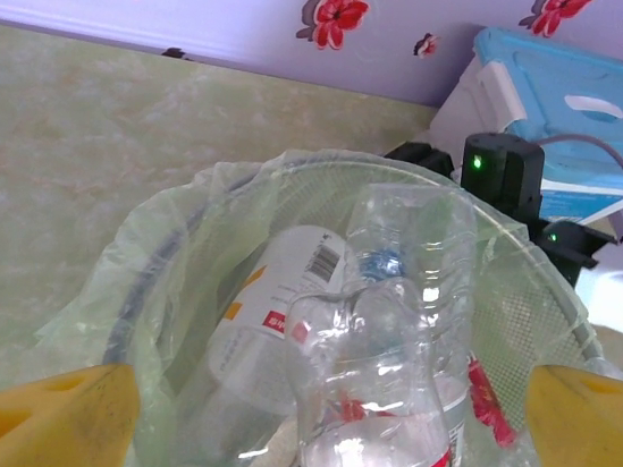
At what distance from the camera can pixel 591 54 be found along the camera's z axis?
65.3cm

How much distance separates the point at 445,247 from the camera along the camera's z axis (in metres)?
0.225

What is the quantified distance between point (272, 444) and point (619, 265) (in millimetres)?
314

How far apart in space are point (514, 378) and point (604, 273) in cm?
14.7

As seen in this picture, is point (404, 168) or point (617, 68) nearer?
point (404, 168)

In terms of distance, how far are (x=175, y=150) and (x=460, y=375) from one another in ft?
1.446

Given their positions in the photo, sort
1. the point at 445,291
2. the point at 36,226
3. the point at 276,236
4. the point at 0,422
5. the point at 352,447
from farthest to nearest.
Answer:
the point at 36,226 → the point at 276,236 → the point at 445,291 → the point at 352,447 → the point at 0,422

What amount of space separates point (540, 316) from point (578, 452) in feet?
0.703

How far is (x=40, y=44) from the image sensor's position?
0.548 metres

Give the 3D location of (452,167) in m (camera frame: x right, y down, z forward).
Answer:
(0.164, -0.077, 0.512)

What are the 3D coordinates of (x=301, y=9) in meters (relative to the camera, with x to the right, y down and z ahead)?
(-0.014, -0.299, 0.584)

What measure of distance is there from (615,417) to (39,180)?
53.4 centimetres

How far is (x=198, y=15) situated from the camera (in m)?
0.573

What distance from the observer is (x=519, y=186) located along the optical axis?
1.280ft

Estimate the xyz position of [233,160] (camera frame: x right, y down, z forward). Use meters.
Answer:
(-0.100, -0.094, 0.571)

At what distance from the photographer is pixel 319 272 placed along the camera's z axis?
251 millimetres

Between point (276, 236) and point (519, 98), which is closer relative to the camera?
point (276, 236)

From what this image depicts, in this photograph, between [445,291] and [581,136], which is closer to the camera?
[445,291]

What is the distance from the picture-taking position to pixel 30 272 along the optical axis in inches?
17.10

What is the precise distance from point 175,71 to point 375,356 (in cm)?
54.3

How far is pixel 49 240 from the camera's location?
0.452m

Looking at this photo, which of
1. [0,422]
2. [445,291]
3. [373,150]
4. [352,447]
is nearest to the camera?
[0,422]

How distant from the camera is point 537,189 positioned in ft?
1.336
